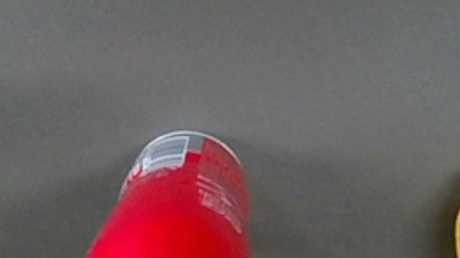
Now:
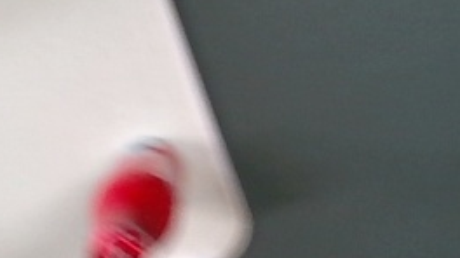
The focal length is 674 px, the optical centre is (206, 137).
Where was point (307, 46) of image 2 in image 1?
[30, 235]
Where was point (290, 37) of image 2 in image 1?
[5, 216]
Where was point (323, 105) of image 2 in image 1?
out of view
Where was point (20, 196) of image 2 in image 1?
out of view
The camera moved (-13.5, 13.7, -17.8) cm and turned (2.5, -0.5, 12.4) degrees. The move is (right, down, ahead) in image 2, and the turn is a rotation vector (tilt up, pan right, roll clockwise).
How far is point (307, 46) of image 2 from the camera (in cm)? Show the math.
In image 1: (30, 235)
Lens distortion: small
Without the rotation = (30, 235) rotated by (-2.5, 0.5, -12.4) degrees = (63, 300)
Shift in y = 300 - 46 = 254 px
Pixels from centre = 300 - 137 = 163 px
Depth = (focal length * move down - pixels from centre * move ahead) / shift = (674 * 13.7 - 163 * (-17.8)) / 254 = (9233.8 - (-2901.4)) / 254 = 12135.2 / 254 = 47.8 cm
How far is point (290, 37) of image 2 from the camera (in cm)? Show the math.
In image 1: (5, 216)
Lens distortion: small
Without the rotation = (5, 216) rotated by (-2.5, 0.5, -12.4) degrees = (35, 287)
Shift in x = 35 - 290 = -255 px
Pixels from centre = 35 - 206 = -171 px
Depth = (focal length * move right - pixels from centre * move ahead) / shift = (674 * (-13.5) - (-171) * (-17.8)) / (-255) = (-9099 - 3043.8) / (-255) = -12142.8 / (-255) = 47.6 cm
